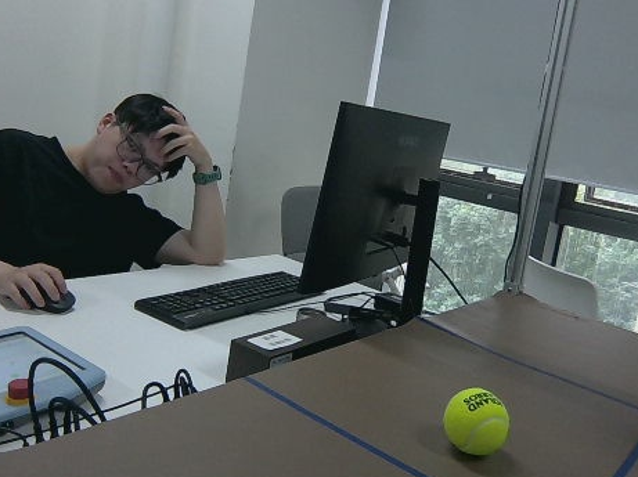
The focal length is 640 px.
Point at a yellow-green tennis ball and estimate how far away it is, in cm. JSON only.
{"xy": [475, 416], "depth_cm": 66.3}
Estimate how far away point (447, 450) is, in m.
0.688
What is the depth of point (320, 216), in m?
1.009
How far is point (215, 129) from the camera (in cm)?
238.4
